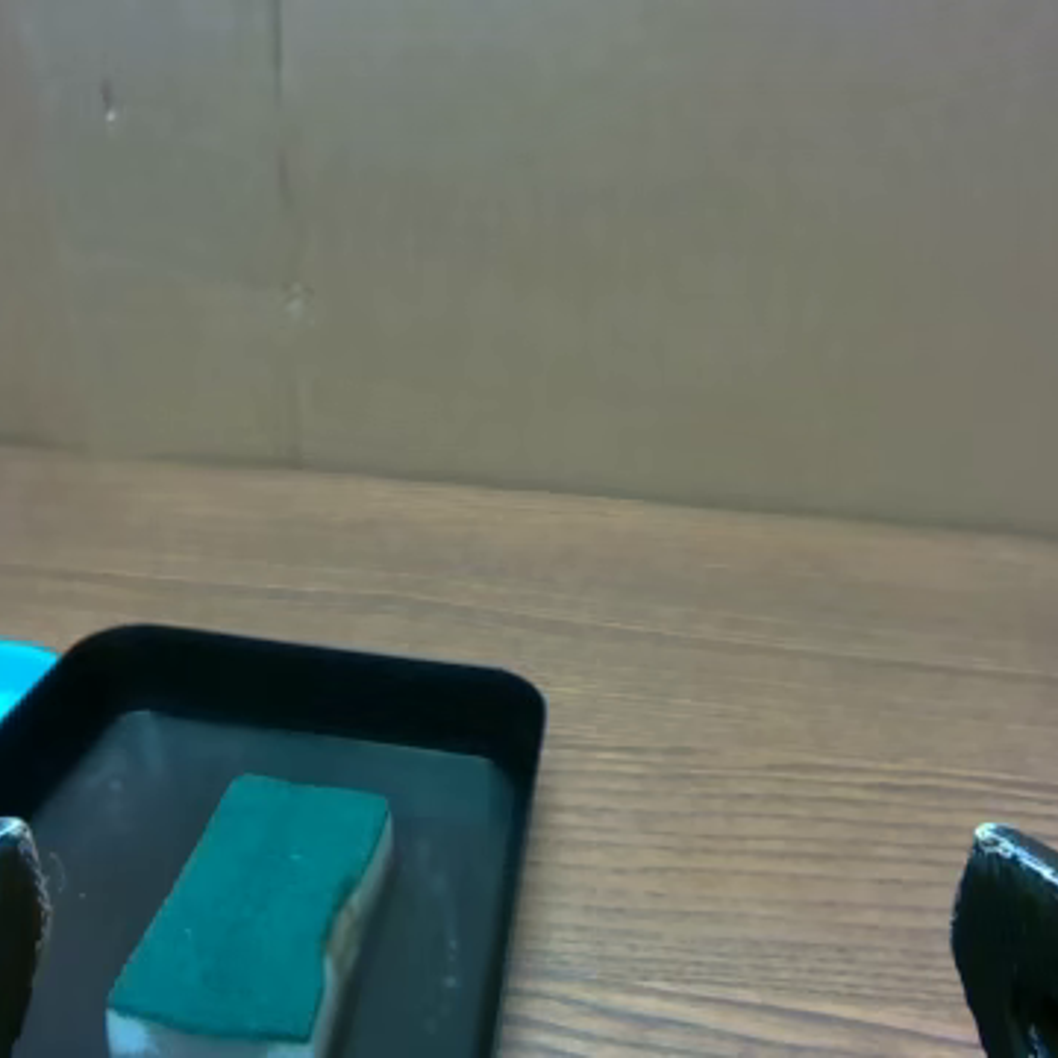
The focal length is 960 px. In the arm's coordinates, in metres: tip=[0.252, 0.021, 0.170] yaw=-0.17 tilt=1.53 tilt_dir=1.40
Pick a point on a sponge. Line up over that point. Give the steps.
Sponge: at (239, 971)
Where the gripper would land: below the picture
Offset right in the picture ≈ -0.061 m
Offset up in the picture ≈ 0.105 m
Picture right, in the arm's axes = (cos(yaw), sin(yaw)) = (cos(-0.17), sin(-0.17)) = (0.986, -0.169)
Picture up, in the arm's axes = (-sin(yaw), cos(yaw)) = (0.169, 0.986)
Move = offset right · picture right + offset up · picture up = -0.061 · (0.986, -0.169) + 0.105 · (0.169, 0.986) = (-0.042, 0.114) m
Goal = tip + move = (0.252, 0.021) + (-0.042, 0.114) = (0.210, 0.135) m
Length of the move = √((-0.042)² + 0.114²) = 0.121 m
Lined up before moving (within 0.02 m)? 0.121 ≥ 0.02, so no
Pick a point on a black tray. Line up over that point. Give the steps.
Black tray: at (166, 709)
Where the gripper would land: below the picture
Offset right in the picture ≈ -0.128 m
Offset up in the picture ≈ 0.249 m
Picture right, in the arm's axes = (cos(yaw), sin(yaw)) = (cos(-0.17), sin(-0.17)) = (0.986, -0.169)
Picture up, in the arm's axes = (-sin(yaw), cos(yaw)) = (0.169, 0.986)
Move = offset right · picture right + offset up · picture up = -0.128 · (0.986, -0.169) + 0.249 · (0.169, 0.986) = (-0.084, 0.267) m
Goal = tip + move = (0.252, 0.021) + (-0.084, 0.267) = (0.168, 0.288) m
Length of the move = √((-0.084)² + 0.267²) = 0.280 m
Lined up before moving (within 0.02 m)? 0.280 ≥ 0.02, so no
